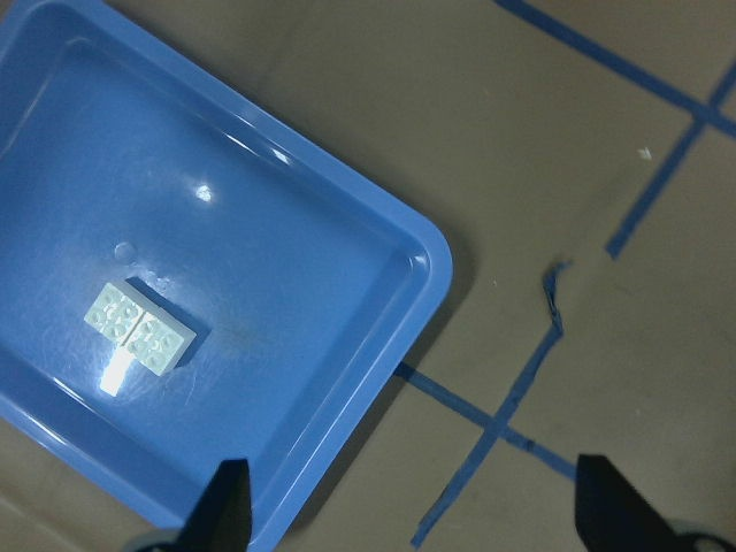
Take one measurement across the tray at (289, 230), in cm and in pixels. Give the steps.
Actual span ≈ 26.6 cm
Opposite edges: (34, 440), (258, 107)
Span in the image = √((258 − 34)² + (440 − 107)²) = 401 px
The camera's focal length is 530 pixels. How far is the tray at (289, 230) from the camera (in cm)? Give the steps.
Distance from the camera = focal length × actual span / span in the image = 530 × 26.6 / 401 = 35.2 cm
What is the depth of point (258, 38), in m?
0.35
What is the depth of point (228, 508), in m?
0.12
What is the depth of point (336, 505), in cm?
36.7
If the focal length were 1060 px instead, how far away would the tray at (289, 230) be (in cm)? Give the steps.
Distance from the camera = focal length × actual span / span in the image = 1060 × 26.6 / 401 = 70.3 cm
